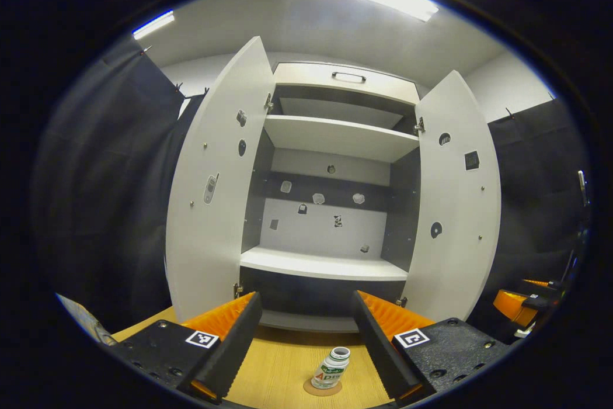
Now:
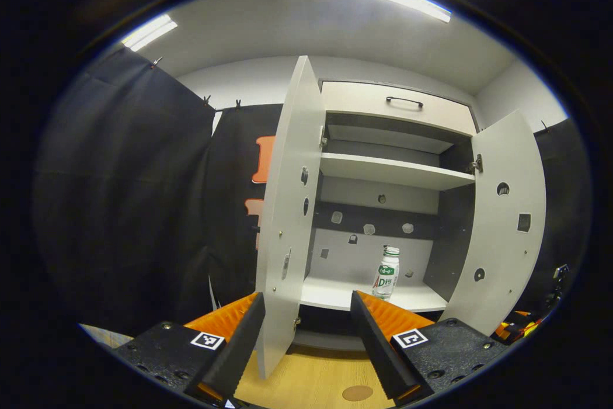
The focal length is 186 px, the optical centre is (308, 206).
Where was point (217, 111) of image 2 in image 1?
[186, 98]
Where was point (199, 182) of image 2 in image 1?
[161, 162]
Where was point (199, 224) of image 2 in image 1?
[157, 204]
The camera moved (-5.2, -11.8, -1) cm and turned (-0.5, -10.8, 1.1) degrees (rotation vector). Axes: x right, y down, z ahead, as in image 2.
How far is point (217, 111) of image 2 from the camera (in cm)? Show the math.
Same point in image 1: (186, 98)
Lens distortion: too large to triangulate
Depth by eye ≈ 100.7 cm
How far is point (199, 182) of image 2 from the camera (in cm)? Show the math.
Same point in image 1: (161, 162)
Lens distortion: too large to triangulate
Depth by eye ≈ 89.8 cm
